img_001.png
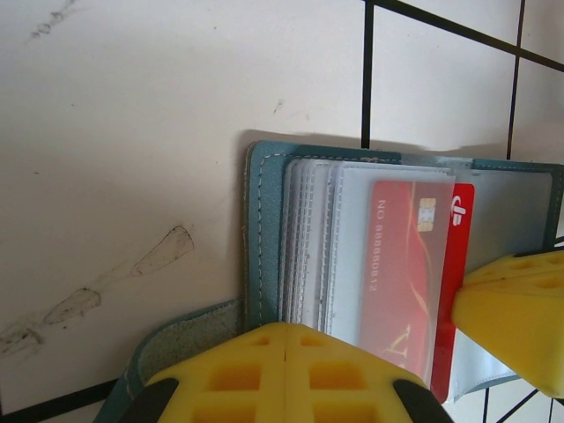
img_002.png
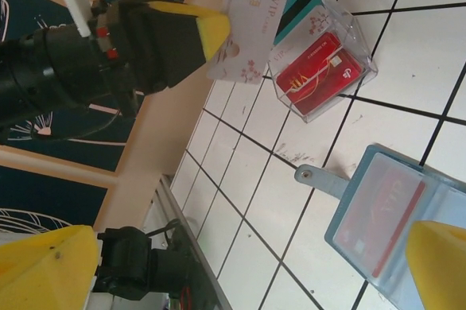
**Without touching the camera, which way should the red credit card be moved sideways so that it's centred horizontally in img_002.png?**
Left

